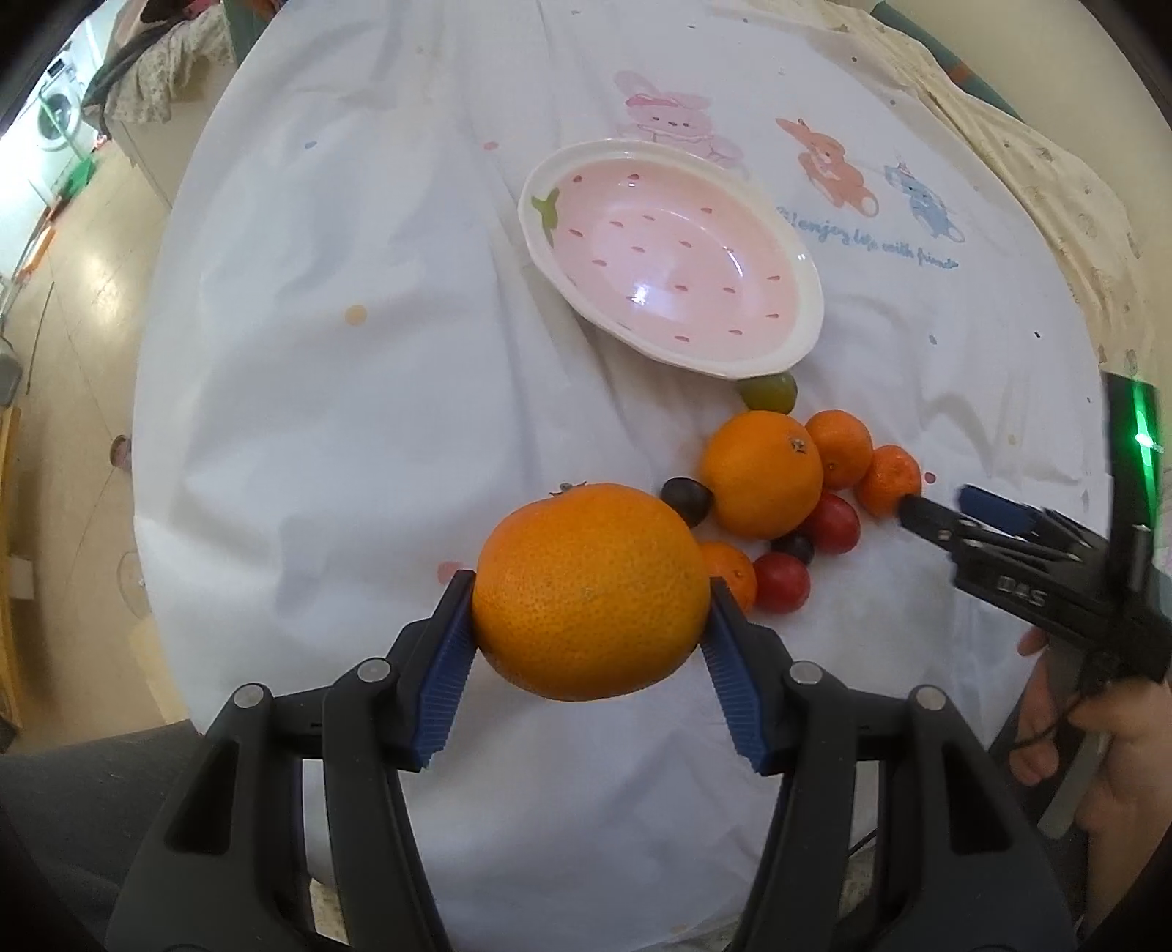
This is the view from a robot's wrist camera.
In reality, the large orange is 2.1 inches wide.
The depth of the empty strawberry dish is 9.2 inches.
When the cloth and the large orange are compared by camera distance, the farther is the cloth.
